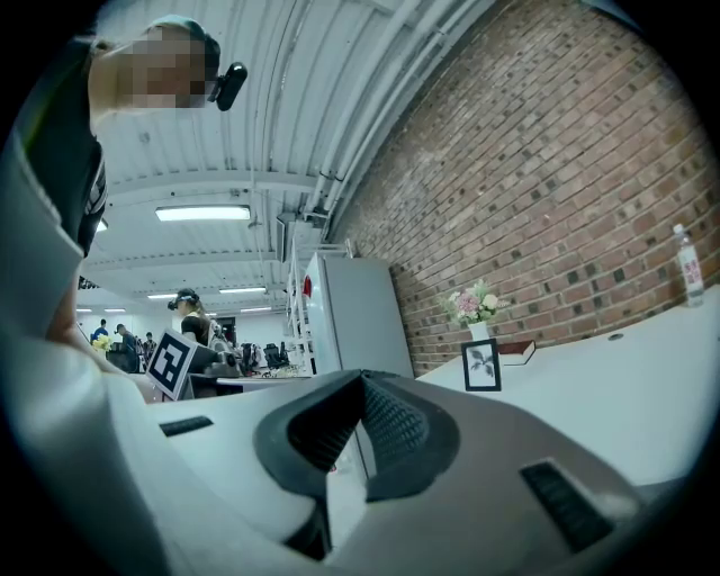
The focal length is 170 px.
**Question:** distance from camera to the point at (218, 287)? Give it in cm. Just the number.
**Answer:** 372

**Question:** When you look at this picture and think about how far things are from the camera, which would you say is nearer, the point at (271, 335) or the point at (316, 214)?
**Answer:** point at (316, 214)

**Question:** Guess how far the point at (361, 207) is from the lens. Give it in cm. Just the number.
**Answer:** 174

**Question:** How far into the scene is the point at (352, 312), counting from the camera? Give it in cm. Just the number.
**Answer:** 103

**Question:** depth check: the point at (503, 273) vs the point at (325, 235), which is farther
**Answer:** point at (325, 235)

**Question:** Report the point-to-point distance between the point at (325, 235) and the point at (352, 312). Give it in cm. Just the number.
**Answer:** 190

